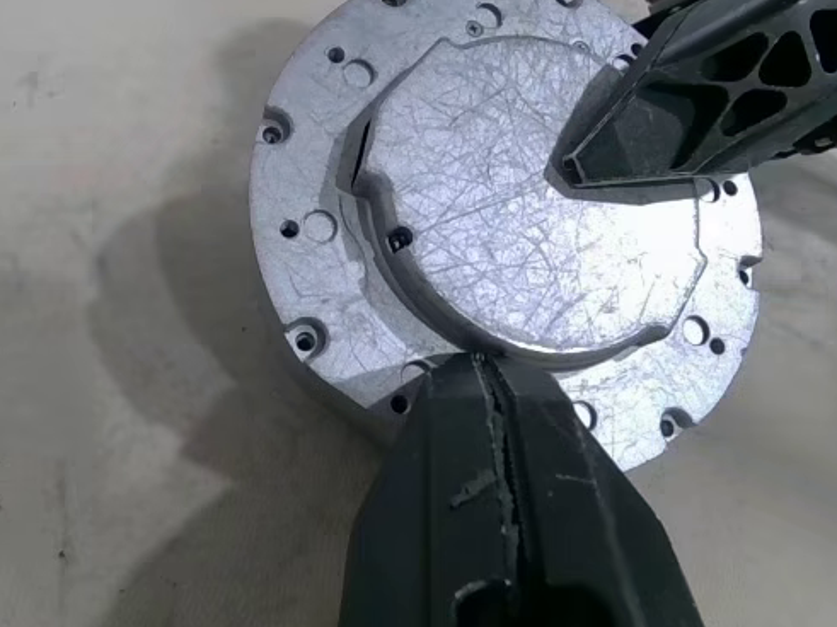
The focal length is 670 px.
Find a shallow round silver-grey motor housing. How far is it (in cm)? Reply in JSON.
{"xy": [421, 232], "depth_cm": 10.1}
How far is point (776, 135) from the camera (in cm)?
11.8
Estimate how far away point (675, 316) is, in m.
0.112
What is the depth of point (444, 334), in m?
0.102
